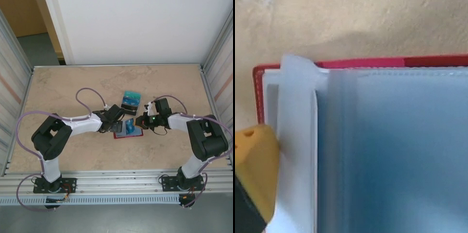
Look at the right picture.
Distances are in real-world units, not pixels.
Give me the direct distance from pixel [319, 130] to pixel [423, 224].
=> 5.6 cm
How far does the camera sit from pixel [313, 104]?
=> 14.8 cm
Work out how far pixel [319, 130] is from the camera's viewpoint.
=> 15.3 cm
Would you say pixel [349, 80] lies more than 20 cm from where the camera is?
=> nope
